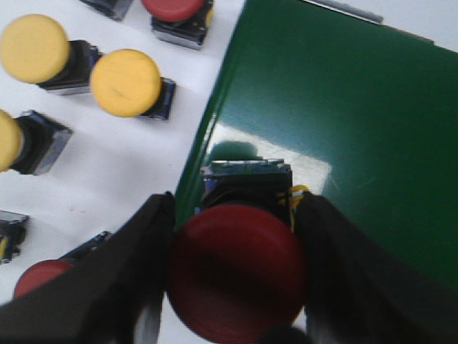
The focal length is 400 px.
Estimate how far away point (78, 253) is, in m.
0.248
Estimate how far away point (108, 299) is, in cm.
6.9
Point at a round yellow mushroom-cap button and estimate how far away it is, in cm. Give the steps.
Position in the image: (33, 46)
Edges: (3, 64), (64, 33)
Apparent size = √((64 − 3)² + (64 − 33)²) = 68 px
Actual size ≈ 3.7 cm
Distance from the camera = focal length × actual size ÷ apparent size = 400 × 3.7 ÷ 68 = 21.8 cm
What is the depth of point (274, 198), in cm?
13.6
